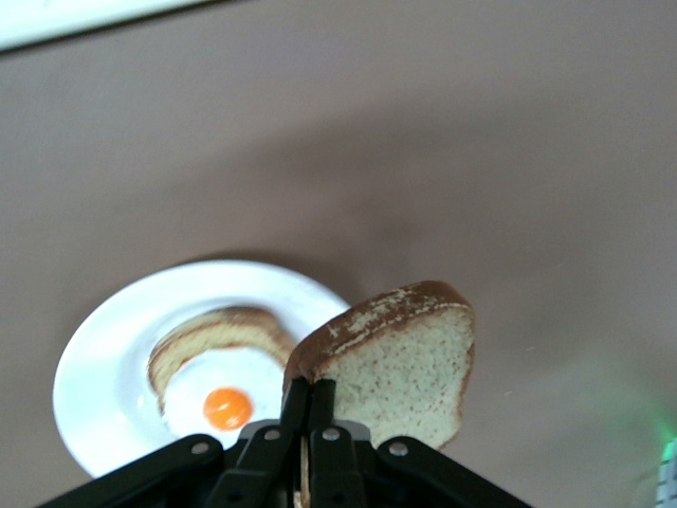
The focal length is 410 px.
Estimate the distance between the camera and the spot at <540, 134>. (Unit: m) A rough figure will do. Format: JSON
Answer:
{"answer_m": 0.30}
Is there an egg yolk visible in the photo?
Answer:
Yes, an orange egg yolk is visible.
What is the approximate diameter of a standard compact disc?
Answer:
A standard compact disc is approximately 12 centimetres in diameter.
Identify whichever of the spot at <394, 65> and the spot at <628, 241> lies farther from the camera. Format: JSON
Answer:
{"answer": "spot at <628, 241>"}
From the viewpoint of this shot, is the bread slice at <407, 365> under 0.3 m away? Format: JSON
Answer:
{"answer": true}
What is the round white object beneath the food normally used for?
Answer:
It is normally used for serving and holding food.
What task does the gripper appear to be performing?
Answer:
Moving food to or from a plate.
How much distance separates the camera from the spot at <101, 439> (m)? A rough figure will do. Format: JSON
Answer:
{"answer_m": 0.29}
